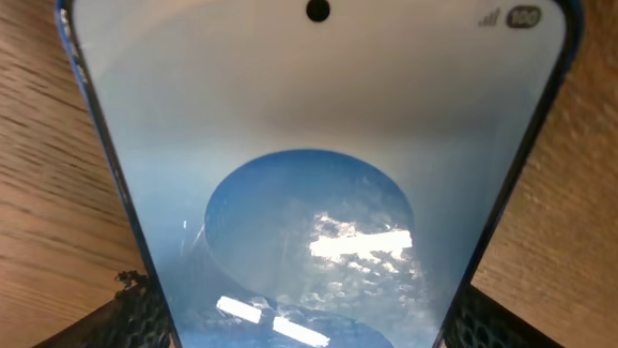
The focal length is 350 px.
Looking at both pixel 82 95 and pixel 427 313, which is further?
pixel 427 313

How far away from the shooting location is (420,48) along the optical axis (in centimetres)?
5.6

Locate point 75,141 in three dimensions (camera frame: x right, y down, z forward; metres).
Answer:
(-0.048, -0.007, 0.072)

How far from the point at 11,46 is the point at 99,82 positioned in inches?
0.72

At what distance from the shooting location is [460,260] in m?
0.079

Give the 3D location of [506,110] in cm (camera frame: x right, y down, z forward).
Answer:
(3.5, -1.1, 6.1)

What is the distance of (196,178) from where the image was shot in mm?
69

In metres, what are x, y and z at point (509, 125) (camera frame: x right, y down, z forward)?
(0.037, -0.009, 0.063)

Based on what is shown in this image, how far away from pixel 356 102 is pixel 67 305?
0.341 feet

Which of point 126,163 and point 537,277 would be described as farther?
point 537,277

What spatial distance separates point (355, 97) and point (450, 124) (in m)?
0.018

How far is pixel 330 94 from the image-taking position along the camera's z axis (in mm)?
61

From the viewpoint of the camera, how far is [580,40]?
58 mm

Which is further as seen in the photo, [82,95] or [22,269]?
[22,269]

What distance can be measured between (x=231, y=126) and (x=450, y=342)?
0.083 m

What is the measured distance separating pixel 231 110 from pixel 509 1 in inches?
1.87

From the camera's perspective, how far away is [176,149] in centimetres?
6.6

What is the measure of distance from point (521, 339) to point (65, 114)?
10.0 cm

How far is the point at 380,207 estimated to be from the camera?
7.3cm

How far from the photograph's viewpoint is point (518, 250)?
0.283 ft

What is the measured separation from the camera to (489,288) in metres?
0.095
